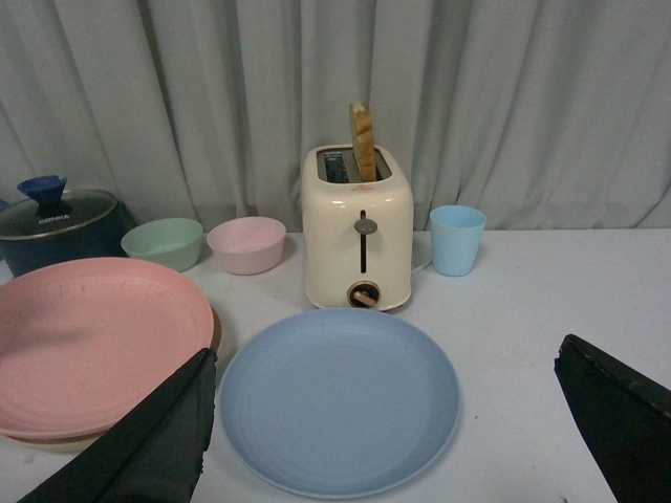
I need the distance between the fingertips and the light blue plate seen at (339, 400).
326 millimetres
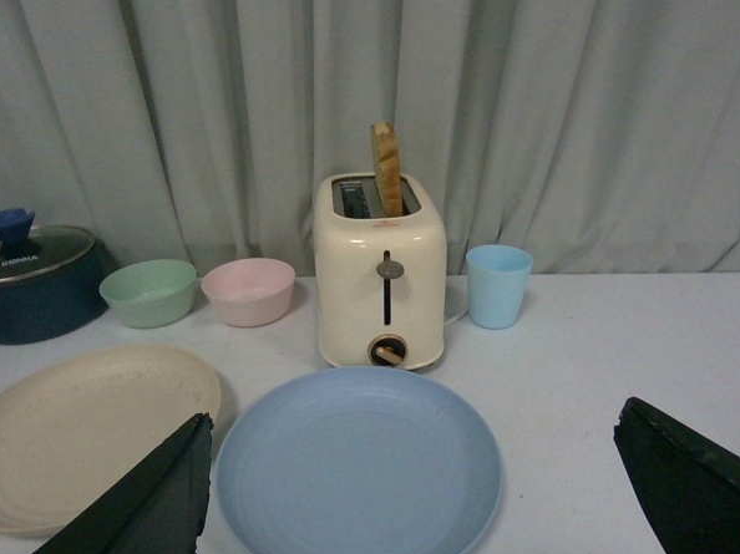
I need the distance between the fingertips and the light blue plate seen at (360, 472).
331 millimetres
